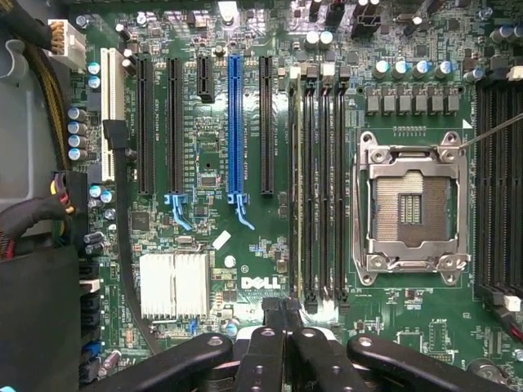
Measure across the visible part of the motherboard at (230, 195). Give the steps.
Real span ~ 26.0 cm
Endpoints: (90, 195), (477, 195)
Span in the image = 477 - 90 = 387 px
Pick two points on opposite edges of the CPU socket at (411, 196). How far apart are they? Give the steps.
Real span ~ 8.4 cm
Endpoints: (411, 145), (411, 272)
Span in the image = 272 - 145 = 127 px
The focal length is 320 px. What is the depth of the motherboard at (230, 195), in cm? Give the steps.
Distance = focal length * real span / span in the image = 320 * 26.0 / 387 = 21.5 cm
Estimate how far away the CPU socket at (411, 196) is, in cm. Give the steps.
Distance = focal length * real span / span in the image = 320 * 8.4 / 127 = 21.2 cm
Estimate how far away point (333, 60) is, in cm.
21.5
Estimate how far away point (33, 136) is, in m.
0.20
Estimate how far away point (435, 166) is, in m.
0.21
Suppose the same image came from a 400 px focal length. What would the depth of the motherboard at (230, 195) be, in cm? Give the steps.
Distance = focal length * real span / span in the image = 400 * 26.0 / 387 = 26.9 cm
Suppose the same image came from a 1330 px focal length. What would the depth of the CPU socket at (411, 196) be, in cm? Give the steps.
Distance = focal length * real span / span in the image = 1330 * 8.4 / 127 = 88.0 cm
